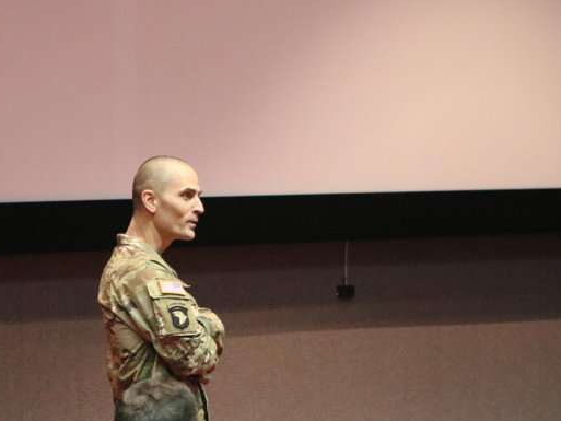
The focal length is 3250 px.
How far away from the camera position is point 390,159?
41.7ft

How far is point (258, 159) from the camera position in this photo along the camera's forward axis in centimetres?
1210

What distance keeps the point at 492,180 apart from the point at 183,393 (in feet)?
24.4

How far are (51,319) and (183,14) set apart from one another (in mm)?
1203

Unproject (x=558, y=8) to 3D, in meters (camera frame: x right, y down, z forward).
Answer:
(1.16, -0.84, 13.53)

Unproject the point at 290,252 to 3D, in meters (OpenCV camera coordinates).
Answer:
(0.04, 0.16, 12.62)

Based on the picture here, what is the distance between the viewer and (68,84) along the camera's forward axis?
11.4 meters

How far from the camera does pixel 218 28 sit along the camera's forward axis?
39.2 feet

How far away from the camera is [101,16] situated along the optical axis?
11455 millimetres

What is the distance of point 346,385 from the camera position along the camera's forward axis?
12896 millimetres

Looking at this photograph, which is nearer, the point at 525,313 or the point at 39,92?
the point at 39,92

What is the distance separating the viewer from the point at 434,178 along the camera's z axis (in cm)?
1295

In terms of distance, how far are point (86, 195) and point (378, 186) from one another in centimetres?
161

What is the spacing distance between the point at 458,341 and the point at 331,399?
0.84 m

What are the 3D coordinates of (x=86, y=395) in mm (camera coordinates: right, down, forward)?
(-705, 673, 11837)

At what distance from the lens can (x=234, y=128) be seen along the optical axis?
11996mm

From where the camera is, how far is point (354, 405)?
1294 centimetres

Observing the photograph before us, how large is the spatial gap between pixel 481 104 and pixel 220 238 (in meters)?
1.75

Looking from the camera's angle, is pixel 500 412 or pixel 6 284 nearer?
pixel 6 284

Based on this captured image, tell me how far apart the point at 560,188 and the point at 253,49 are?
1961 mm
